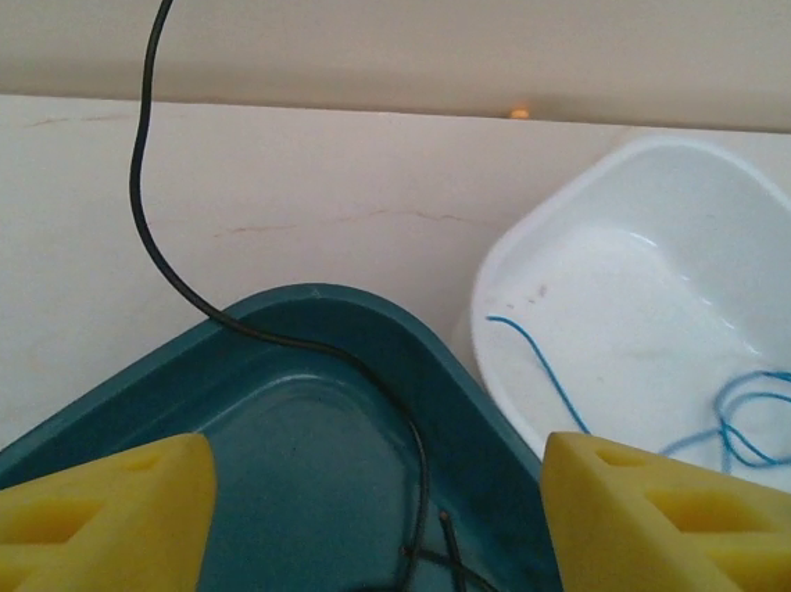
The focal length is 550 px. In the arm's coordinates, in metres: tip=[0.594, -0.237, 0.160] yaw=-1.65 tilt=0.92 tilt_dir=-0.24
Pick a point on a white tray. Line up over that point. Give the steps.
White tray: at (645, 197)
Spot straight below the gripper: (308, 497)
Error right in the picture ≈ 0.149 m
Error up in the picture ≈ 0.129 m
Picture right, in the arm's axes = (cos(yaw), sin(yaw)) = (cos(-1.65), sin(-1.65)) = (-0.079, -0.997)
Picture up, in the arm's axes = (-sin(yaw), cos(yaw)) = (0.997, -0.079)
Move = error right · picture right + error up · picture up = 0.149 · (-0.079, -0.997) + 0.129 · (0.997, -0.079) = (0.117, -0.159) m
New position = tip + move = (0.594, -0.237) + (0.117, -0.159) = (0.711, -0.396) m
Distance to move = √(0.117² + (-0.159)²) = 0.197 m
Already lined up (within 0.02 m)? 0.197 ≥ 0.02, so no
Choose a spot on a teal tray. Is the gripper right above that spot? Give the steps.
Teal tray: at (326, 322)
Spot straight below the gripper: (308, 497)
Error right in the picture ≈ 0.000 m
Error up in the picture ≈ 0.054 m
Picture right, in the arm's axes = (cos(yaw), sin(yaw)) = (cos(-1.65), sin(-1.65)) = (-0.079, -0.997)
Picture up, in the arm's axes = (-sin(yaw), cos(yaw)) = (0.997, -0.079)
Move = error right · picture right + error up · picture up = 0.000 · (-0.079, -0.997) + 0.054 · (0.997, -0.079) = (0.054, -0.004) m
New position = tip + move = (0.594, -0.237) + (0.054, -0.004) = (0.648, -0.241) m
Distance to move = √(0.054² + (-0.004)²) = 0.054 m
Lined up (within 0.02 m)? 0.054 ≥ 0.02, so no
